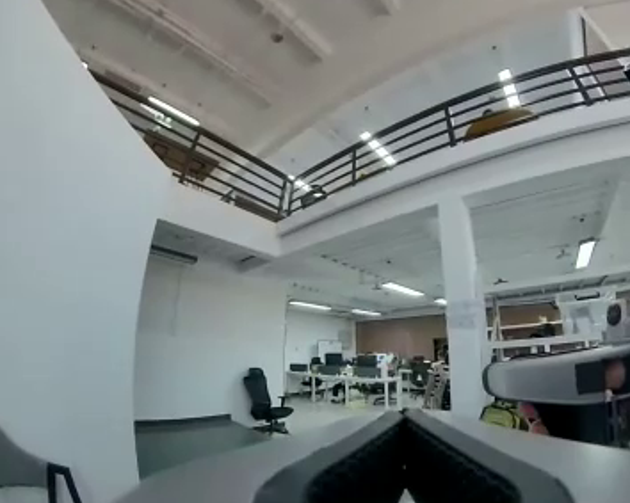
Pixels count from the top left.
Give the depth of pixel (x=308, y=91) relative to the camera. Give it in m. 4.40 m
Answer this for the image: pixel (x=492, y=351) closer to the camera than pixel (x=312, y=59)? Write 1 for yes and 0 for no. 1
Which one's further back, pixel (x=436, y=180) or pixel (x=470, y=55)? Pixel (x=470, y=55)
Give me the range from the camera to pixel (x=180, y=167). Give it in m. 3.37 m
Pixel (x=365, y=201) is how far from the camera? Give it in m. 2.61 m
